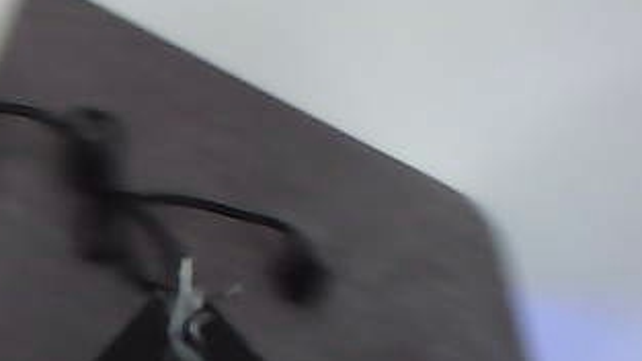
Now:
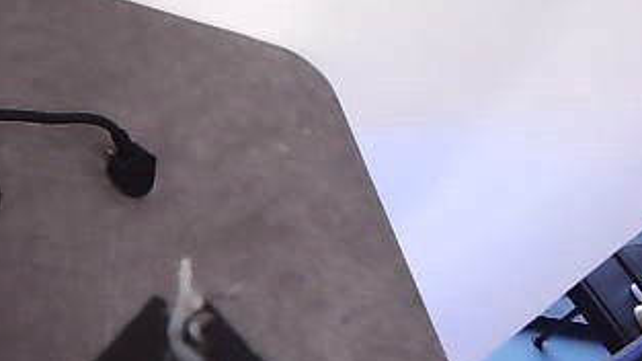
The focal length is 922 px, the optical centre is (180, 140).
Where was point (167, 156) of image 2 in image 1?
[335, 273]
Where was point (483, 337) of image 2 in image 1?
out of view
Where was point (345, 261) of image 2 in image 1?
out of view
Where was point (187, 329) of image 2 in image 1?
on the gripper
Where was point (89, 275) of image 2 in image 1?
out of view
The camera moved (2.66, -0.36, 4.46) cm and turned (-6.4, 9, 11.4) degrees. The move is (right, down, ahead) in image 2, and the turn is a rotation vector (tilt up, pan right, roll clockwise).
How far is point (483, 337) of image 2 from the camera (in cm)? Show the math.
Match in image 1: out of view, so can't triangulate
Estimated depth: about 149.5 cm
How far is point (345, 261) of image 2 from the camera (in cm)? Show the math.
Match in image 1: out of view, so can't triangulate
Estimated depth: about 73.5 cm
